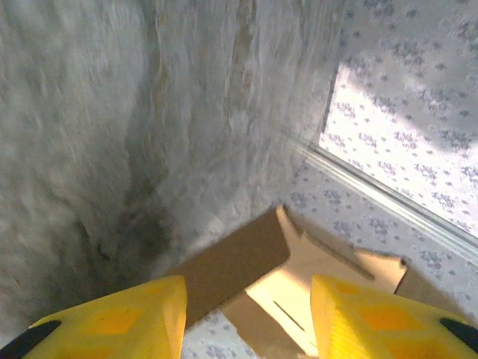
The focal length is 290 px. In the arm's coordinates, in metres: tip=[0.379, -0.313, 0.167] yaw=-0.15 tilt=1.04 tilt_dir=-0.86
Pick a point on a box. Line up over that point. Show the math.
Box: at (255, 274)
Going straight down, the gripper lands at: (4, 93)
Error right in the picture ≈ 0.014 m
Error up in the picture ≈ -0.043 m
Picture right, in the arm's axes = (cos(yaw), sin(yaw)) = (cos(-0.15), sin(-0.15)) = (0.989, -0.149)
Picture up, in the arm's axes = (-sin(yaw), cos(yaw)) = (0.149, 0.989)
Move = error right × picture right + error up × picture up = 0.014 × (0.989, -0.149) + (-0.043) × (0.149, 0.989) = (0.007, -0.045) m
Goal = tip + move = (0.379, -0.313) + (0.007, -0.045) = (0.386, -0.358) m
Length of the move = √(0.007² + (-0.045)²) = 0.046 m
Already lined up (within 0.02 m)? 0.046 ≥ 0.02, so no
